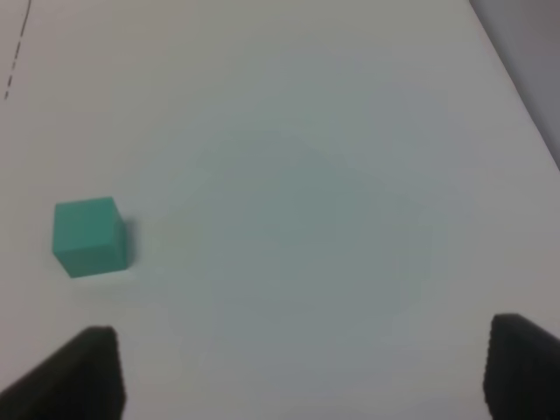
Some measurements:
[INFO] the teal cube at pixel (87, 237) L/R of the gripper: left
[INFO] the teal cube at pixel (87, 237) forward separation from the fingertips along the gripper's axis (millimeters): 245
